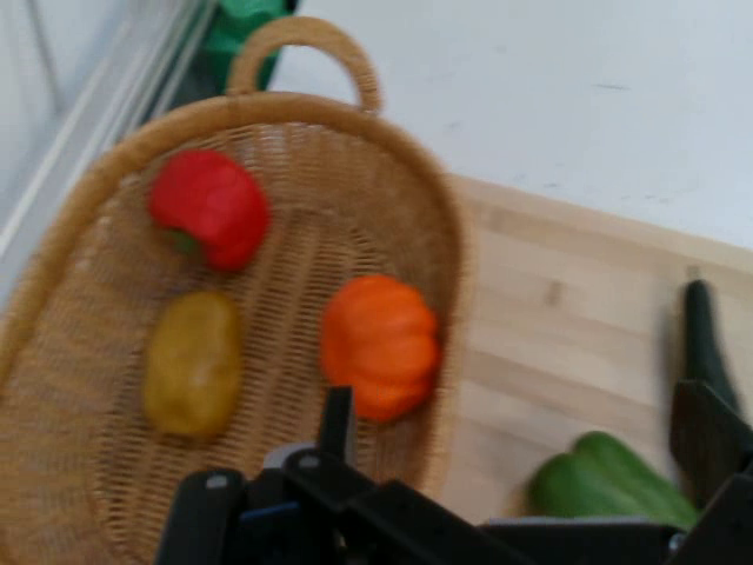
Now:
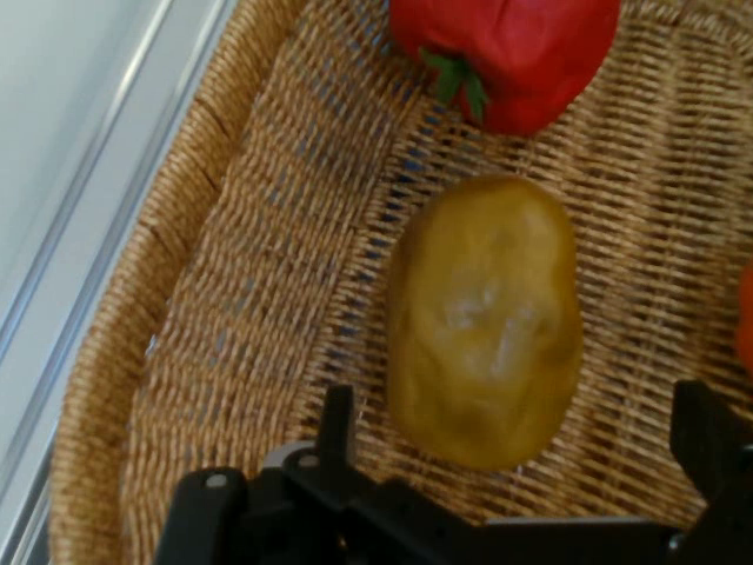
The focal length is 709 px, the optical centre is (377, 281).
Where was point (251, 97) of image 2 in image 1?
[68, 253]
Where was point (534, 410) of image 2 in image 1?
[211, 397]
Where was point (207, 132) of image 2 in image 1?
[42, 270]
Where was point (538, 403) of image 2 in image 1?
[213, 394]
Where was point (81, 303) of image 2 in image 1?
out of view
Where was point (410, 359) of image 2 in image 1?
[151, 380]
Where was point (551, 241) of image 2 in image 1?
[222, 317]
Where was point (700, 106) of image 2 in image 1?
[325, 254]
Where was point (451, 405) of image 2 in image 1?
[170, 399]
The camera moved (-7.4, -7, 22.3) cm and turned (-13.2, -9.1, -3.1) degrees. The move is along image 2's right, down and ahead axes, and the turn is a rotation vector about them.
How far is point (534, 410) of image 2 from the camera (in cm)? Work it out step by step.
Match in image 1: (211, 397)
Lens distortion: small
Without the rotation = (211, 397) rotated by (13.2, 9.1, 3.1) degrees = (326, 226)
Parallax in x = 326 - 534 = -208 px
Pixels from centre = 326 - 377 = -51 px
Depth = (focal length · move right - pixels from centre · move ahead) / parallax = (709 · (-7.4) - (-51) · 22.3) / (-208) = (-5246.6 - (-1137.3)) / (-208) = -4109.3 / (-208) = 19.8 cm
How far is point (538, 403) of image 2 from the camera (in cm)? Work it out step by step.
Match in image 1: (213, 394)
Lens distortion: small
Without the rotation = (213, 394) rotated by (13.2, 9.1, 3.1) degrees = (328, 223)
Parallax in x = 328 - 538 = -210 px
Pixels from centre = 328 - 377 = -49 px
Depth = (focal length · move right - pixels from centre · move ahead) / parallax = (709 · (-7.4) - (-49) · 22.3) / (-210) = (-5246.6 - (-1092.7)) / (-210) = -4153.9 / (-210) = 19.8 cm
